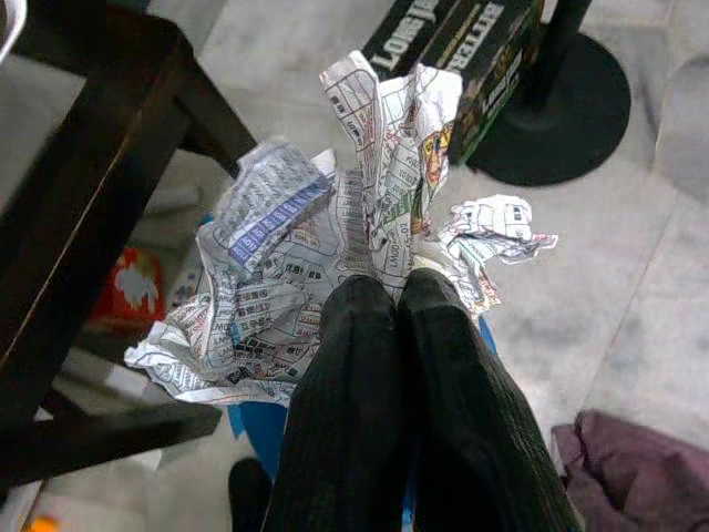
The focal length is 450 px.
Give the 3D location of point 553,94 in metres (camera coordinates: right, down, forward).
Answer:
(0.293, -0.249, 0.661)

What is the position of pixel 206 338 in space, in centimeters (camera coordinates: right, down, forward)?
(-3.8, 1.9, 11.5)

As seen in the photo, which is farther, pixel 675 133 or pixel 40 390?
pixel 675 133

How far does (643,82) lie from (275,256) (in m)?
0.759

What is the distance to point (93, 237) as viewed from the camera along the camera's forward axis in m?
0.319

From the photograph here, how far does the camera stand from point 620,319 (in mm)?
612

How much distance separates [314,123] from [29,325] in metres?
0.554

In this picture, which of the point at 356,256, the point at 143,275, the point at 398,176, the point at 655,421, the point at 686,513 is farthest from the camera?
the point at 143,275

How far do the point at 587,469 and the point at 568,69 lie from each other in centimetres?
55.3

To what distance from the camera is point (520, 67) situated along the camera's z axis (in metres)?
0.619

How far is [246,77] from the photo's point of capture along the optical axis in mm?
796

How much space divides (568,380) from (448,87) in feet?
2.022

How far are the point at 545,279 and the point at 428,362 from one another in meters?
0.630

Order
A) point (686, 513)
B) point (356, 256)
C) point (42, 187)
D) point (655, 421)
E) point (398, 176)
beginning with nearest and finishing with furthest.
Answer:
point (398, 176) < point (356, 256) < point (42, 187) < point (686, 513) < point (655, 421)

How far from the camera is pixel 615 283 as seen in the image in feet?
2.041

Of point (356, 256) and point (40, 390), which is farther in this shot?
point (40, 390)

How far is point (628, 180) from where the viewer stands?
0.646 m

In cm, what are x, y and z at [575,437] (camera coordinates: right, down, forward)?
(28.7, 22.6, 58.5)

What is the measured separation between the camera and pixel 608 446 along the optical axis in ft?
1.787

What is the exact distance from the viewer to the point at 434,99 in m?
0.087

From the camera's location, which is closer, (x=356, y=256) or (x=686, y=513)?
(x=356, y=256)

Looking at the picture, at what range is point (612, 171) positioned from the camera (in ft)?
2.135

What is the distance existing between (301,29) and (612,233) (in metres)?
0.611
